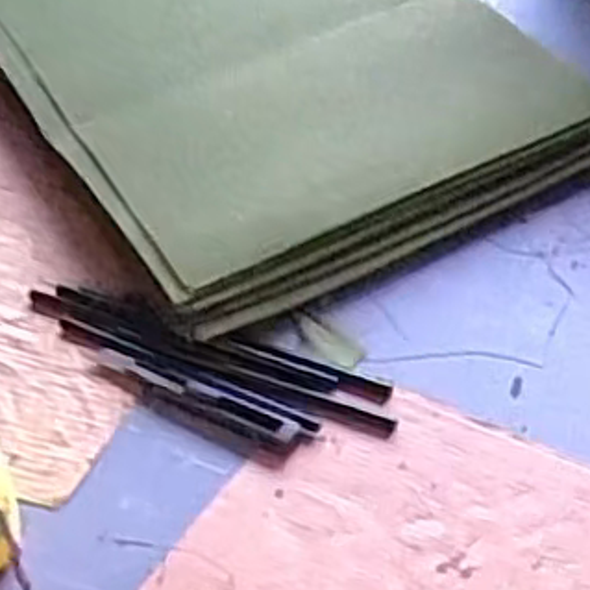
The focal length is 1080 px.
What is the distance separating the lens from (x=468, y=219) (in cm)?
99.4

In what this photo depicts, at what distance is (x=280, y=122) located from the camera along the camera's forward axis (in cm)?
104.3

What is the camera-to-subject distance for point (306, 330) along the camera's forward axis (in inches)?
36.39

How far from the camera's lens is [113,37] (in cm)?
118.4

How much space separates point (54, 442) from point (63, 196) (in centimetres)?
30.4

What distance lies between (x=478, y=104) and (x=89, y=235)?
1.288 ft

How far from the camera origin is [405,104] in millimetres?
1037

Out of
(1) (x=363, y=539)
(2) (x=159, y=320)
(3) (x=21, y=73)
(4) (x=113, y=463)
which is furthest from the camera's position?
(3) (x=21, y=73)

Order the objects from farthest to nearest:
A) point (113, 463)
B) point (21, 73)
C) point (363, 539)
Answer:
point (21, 73)
point (113, 463)
point (363, 539)

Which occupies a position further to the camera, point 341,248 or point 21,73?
point 21,73

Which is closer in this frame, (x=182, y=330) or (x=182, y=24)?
(x=182, y=330)

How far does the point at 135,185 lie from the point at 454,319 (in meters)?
0.318

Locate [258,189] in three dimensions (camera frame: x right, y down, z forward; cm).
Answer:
(-3.3, -9.7, 101.8)

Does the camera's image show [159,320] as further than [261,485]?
Yes

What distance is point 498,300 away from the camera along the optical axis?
935 millimetres

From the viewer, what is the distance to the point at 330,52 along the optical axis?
1.053 meters

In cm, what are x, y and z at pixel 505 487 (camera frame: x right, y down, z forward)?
(15.8, 14.5, 79.5)

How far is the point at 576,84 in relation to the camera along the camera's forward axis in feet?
3.515

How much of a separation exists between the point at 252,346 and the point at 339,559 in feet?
0.717

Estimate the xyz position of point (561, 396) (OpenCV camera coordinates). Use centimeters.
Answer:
(21.6, 8.3, 85.9)

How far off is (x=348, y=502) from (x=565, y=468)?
167 millimetres

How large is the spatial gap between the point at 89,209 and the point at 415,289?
13.05 inches

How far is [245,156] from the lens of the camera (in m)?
1.022
